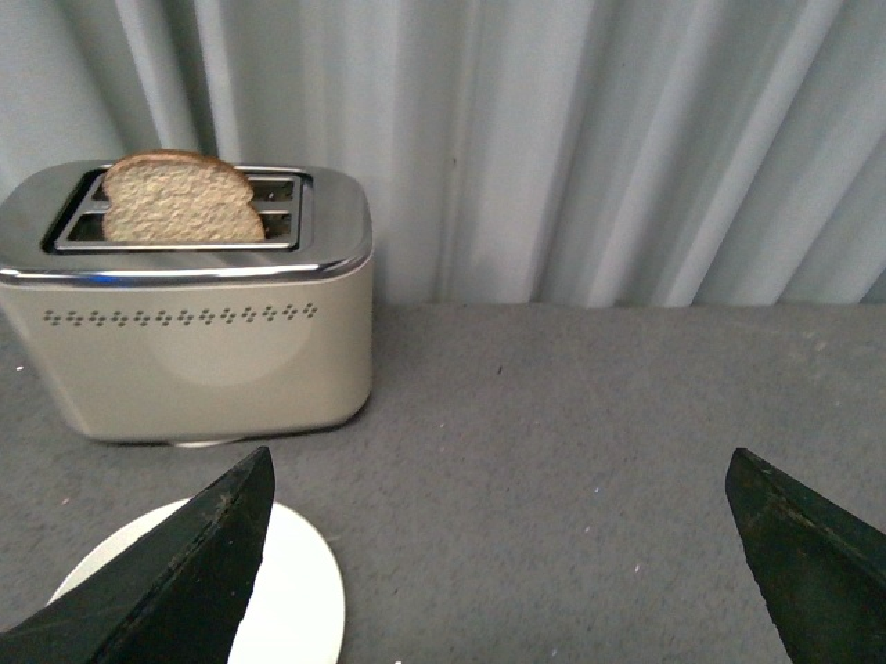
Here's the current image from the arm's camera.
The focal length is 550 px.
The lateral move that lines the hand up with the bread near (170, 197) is 19 centimeters to the left.
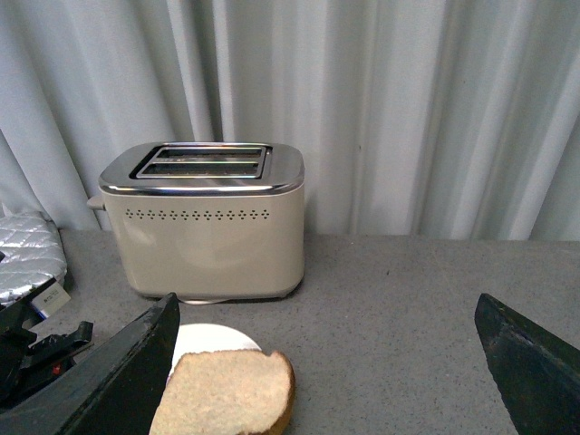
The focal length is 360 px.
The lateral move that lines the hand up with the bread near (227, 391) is 7 centimeters to the left.
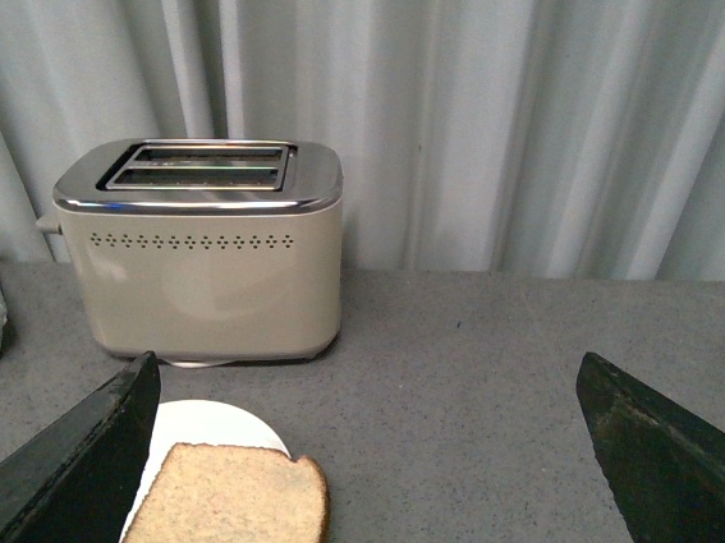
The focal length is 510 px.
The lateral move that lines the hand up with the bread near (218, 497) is 8 centimeters to the left.
